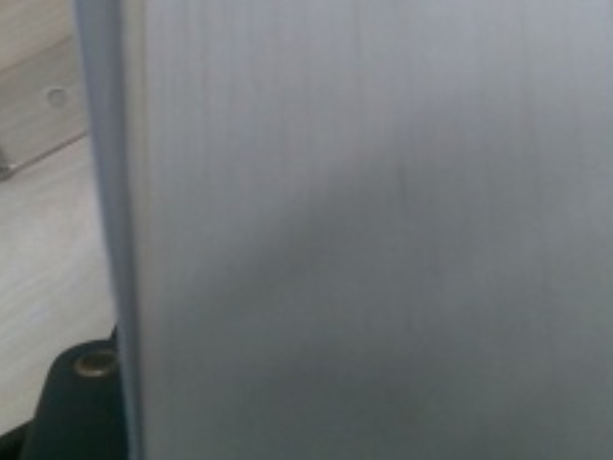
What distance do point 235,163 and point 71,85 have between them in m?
0.25

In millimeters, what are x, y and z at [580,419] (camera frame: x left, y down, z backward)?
(-26, 18, -61)

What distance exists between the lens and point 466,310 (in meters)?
0.06

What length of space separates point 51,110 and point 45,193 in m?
0.04

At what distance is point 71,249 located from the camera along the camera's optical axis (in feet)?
0.88

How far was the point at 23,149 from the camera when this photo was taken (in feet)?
0.89

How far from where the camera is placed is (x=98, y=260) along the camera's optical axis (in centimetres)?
27.1

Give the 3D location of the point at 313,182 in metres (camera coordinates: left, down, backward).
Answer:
(-0.001, -0.005, -0.062)

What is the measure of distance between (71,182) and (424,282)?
0.805 feet

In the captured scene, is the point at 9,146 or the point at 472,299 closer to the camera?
the point at 472,299

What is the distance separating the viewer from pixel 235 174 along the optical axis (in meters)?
0.06

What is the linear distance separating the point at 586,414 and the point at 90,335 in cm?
24.2

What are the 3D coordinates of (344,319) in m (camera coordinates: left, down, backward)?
(-0.004, 0.009, -0.061)

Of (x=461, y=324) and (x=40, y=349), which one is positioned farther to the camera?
(x=40, y=349)

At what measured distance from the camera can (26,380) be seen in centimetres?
25.9

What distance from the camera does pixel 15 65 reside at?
276mm

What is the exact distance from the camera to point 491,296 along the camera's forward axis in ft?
0.20

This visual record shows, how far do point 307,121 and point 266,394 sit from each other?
0.091 feet

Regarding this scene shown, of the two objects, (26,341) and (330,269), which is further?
(26,341)

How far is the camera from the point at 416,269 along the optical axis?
62 millimetres

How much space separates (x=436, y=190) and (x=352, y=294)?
0.01 m
